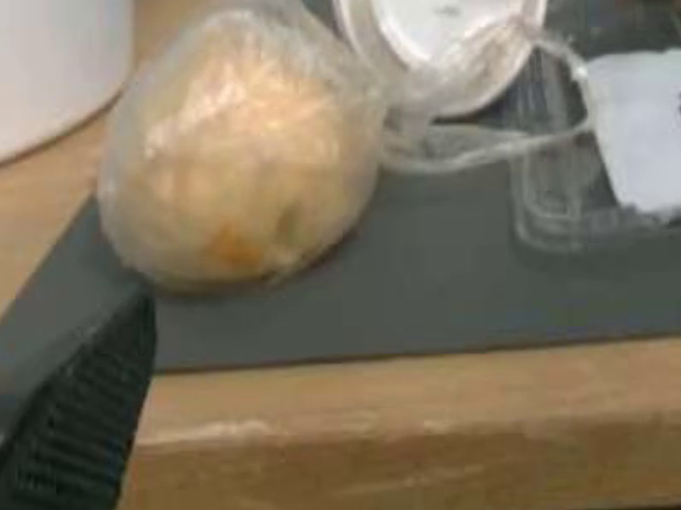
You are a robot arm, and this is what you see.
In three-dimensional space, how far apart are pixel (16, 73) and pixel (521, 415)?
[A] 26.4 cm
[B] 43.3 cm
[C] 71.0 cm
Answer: [A] 26.4 cm
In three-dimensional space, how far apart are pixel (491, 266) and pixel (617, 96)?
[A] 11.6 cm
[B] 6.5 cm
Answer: [A] 11.6 cm
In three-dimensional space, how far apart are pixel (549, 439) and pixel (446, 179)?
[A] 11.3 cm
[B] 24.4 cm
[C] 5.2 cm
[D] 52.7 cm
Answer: [A] 11.3 cm
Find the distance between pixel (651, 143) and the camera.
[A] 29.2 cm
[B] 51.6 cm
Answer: [A] 29.2 cm
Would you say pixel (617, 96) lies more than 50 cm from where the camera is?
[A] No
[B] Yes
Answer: [A] No
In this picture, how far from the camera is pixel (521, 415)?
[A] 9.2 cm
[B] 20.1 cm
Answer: [B] 20.1 cm
